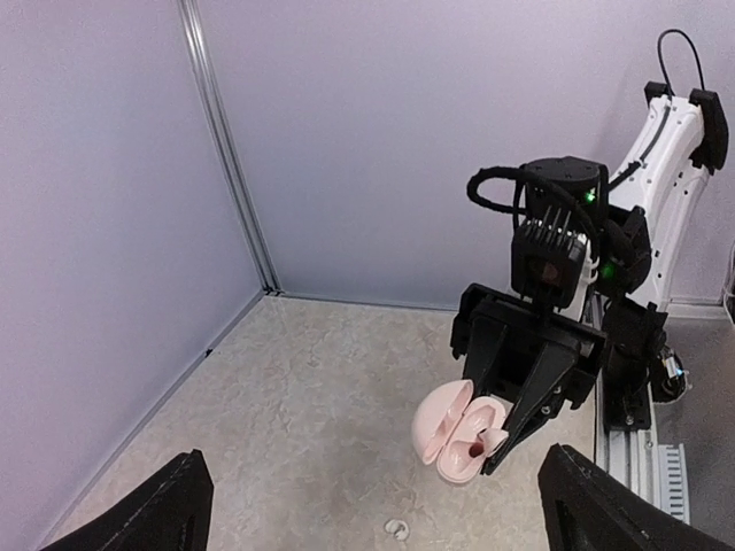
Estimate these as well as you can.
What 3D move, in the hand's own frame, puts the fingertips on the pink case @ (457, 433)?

Shift 4.2 centimeters to the right, 6.3 centimeters down and 7.0 centimeters forward.

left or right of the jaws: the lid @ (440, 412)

The answer is right.

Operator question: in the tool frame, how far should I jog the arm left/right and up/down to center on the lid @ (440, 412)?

The sideways and vertical offset from the gripper's axis to the lid @ (440, 412) is 3.3 centimeters to the right and 5.0 centimeters down.

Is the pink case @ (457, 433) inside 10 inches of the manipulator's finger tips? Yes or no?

Yes

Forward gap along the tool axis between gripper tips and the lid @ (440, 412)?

7.2 centimeters in the pointing direction.

